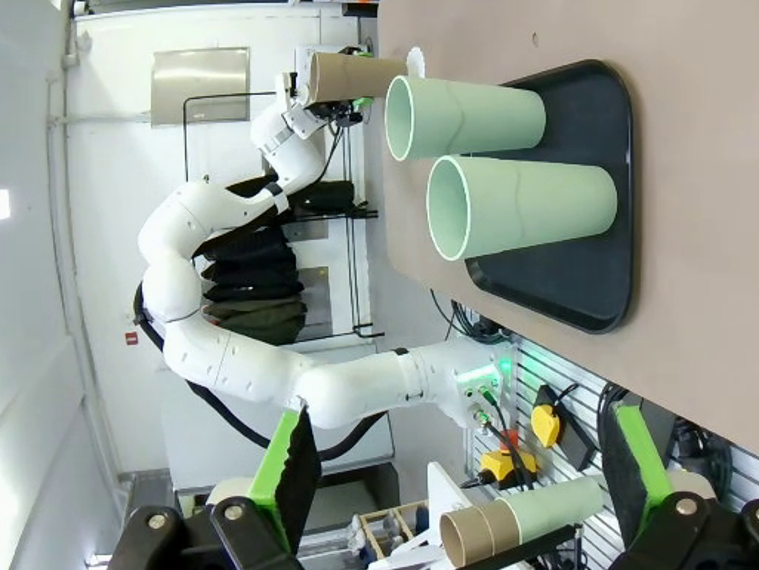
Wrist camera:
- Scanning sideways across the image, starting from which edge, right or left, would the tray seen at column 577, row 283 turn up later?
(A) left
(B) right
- A
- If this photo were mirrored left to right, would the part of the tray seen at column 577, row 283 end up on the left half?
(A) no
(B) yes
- B
